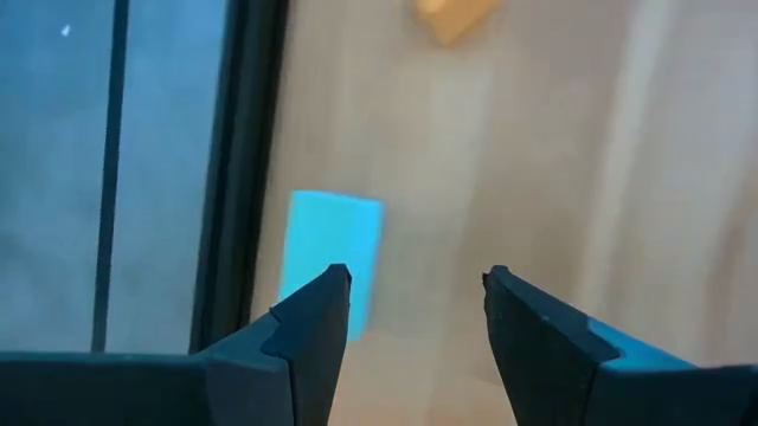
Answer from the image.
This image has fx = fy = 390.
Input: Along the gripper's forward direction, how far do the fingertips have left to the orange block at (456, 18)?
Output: About 3.1 in, forward only.
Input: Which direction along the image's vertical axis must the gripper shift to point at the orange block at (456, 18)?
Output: Go up.
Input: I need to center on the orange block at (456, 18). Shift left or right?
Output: Right for the orange block at (456, 18).
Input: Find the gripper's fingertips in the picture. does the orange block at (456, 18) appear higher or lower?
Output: In the picture, the orange block at (456, 18) appears higher than the gripper's fingertips.
